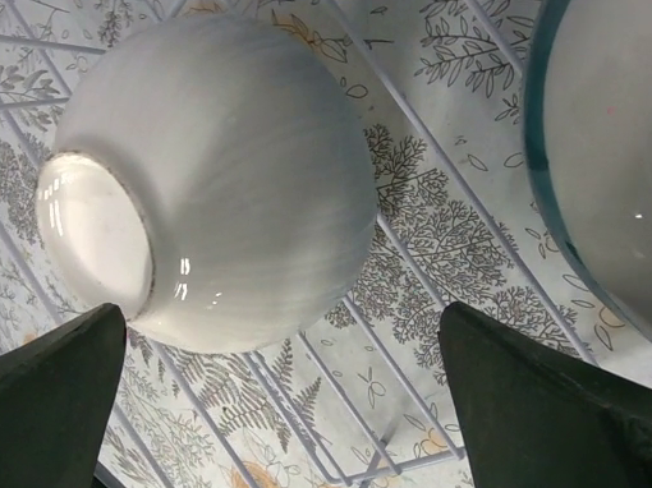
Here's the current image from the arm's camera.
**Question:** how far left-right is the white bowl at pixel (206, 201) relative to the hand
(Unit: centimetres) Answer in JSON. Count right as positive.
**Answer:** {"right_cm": -2.0}

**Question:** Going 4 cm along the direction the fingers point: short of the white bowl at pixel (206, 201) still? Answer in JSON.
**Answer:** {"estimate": false}

